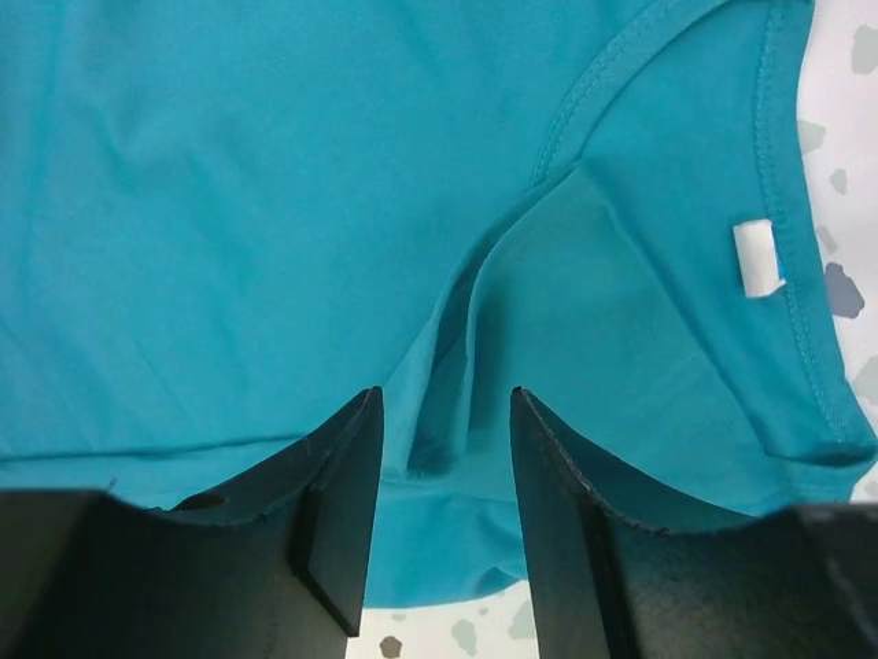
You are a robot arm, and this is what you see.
**Question:** Does the left side of the frame lie nearer to the white tag @ column 755, row 236 than the right side does?
**Answer:** no

**Question:** Suppose the gripper grabbed at its current spot and missed the white tag @ column 755, row 236; from the camera's view, was the miss to the left or right of the white tag @ column 755, row 236?
**Answer:** left

